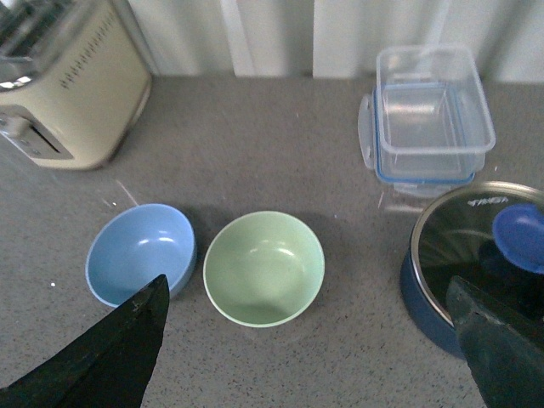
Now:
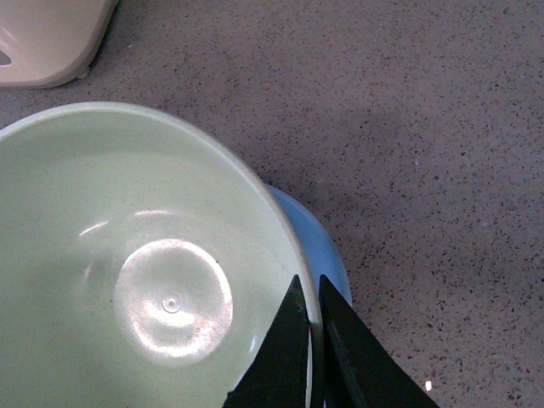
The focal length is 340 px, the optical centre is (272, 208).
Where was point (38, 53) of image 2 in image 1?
[86, 155]
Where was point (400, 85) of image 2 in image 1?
[250, 169]
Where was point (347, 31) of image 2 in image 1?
[231, 145]
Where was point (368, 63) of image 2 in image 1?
[238, 159]
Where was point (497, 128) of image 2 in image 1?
[290, 188]
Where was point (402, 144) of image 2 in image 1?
[246, 195]
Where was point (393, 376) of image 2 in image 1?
on the gripper
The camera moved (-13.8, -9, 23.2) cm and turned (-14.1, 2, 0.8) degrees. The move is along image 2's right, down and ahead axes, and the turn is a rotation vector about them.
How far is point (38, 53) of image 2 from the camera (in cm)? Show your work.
In image 1: (86, 155)
Lens distortion: small
Without the rotation = (86, 155) rotated by (14.1, -2, -0.8) degrees = (54, 65)
Parallax in x = 54 - 38 = 16 px
Pixels from centre = 54 - 272 = -218 px
Depth = (focal length * move right - pixels from centre * move ahead) / parallax = (340 * (-13.8) - (-218) * 23.2) / 16 = (-4692 - (-5057.6)) / 16 = 365.6 / 16 = 22.9 cm
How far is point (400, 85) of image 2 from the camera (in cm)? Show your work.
In image 1: (250, 169)
Lens distortion: small
Without the rotation = (250, 169) rotated by (14.1, -2, -0.8) degrees = (235, 80)
Parallax in x = 235 - 400 = -165 px
Pixels from centre = 235 - 272 = -37 px
Depth = (focal length * move right - pixels from centre * move ahead) / parallax = (340 * (-13.8) - (-37) * 23.2) / (-165) = (-4692 - (-858.4)) / (-165) = -3833.6 / (-165) = 23.2 cm
